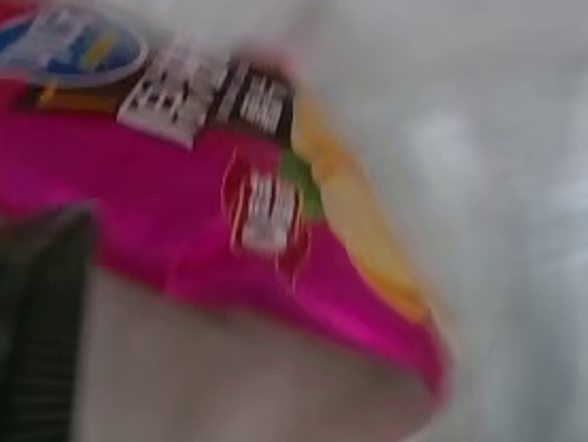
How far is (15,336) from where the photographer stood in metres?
0.071

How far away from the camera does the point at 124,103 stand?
0.163 meters

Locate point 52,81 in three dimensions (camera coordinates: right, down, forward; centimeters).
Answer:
(-4.8, -2.8, 16.2)

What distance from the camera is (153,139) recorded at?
6.29 inches

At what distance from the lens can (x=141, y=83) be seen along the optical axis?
0.544 feet

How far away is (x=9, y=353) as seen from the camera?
0.228ft

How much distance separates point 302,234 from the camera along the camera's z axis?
153 mm

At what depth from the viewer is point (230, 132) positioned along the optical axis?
163mm

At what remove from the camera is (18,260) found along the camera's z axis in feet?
0.248

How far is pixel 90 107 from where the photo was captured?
16.1cm
